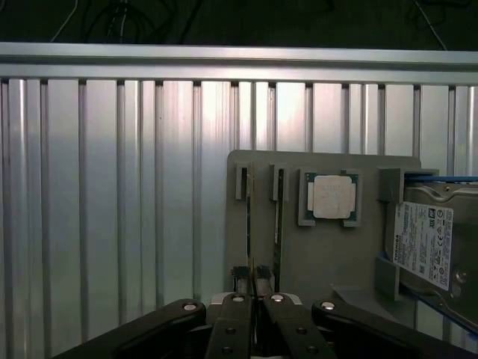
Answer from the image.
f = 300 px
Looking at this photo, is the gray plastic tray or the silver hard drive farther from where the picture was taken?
It's the gray plastic tray.
